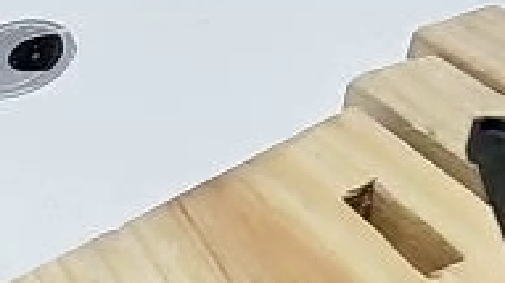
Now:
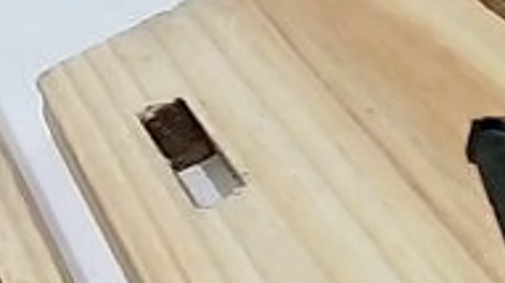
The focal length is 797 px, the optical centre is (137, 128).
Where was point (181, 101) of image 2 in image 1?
out of view
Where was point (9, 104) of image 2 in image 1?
out of view
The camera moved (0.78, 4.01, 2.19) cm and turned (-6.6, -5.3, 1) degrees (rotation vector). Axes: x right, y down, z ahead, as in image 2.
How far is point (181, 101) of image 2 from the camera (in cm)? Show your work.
In image 1: out of view, so can't triangulate
Depth by eye ≈ 21.9 cm
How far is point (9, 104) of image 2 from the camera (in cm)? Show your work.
In image 1: out of view, so can't triangulate
Depth by eye ≈ 26.8 cm
